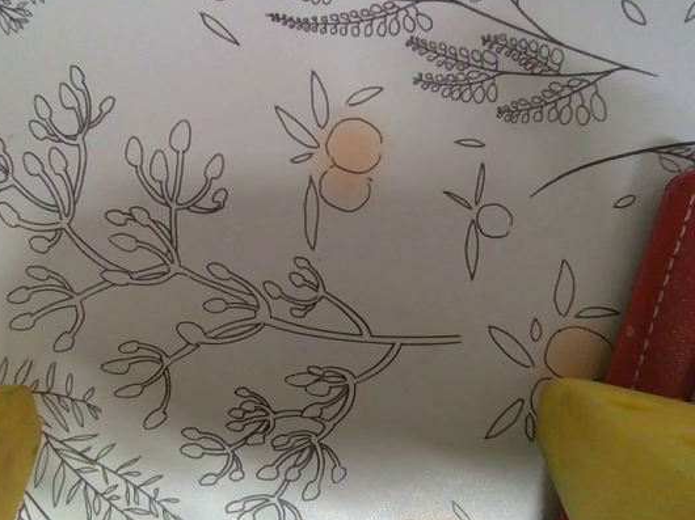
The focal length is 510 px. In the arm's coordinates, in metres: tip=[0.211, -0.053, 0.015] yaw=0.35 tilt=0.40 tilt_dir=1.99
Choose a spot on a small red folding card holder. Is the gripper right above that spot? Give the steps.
Small red folding card holder: pixel (652, 362)
Spot straight below the gripper: (290, 392)
Error right in the picture: about 0.065 m
Error up in the picture: about 0.007 m
Picture right, in the arm's axes = (cos(yaw), sin(yaw)) = (cos(0.35), sin(0.35)) = (0.939, 0.343)
Picture up, in the arm's axes = (-sin(yaw), cos(yaw)) = (-0.343, 0.939)
Move = error right * picture right + error up * picture up = 0.065 * (0.939, 0.343) + 0.007 * (-0.343, 0.939) = (0.059, 0.029) m
New position = tip + move = (0.211, -0.053) + (0.059, 0.029) = (0.270, -0.024) m
Length of the move = sqrt(0.059^2 + 0.029^2) = 0.066 m
Lined up (within 0.02 m)? 0.066 >= 0.02, so no
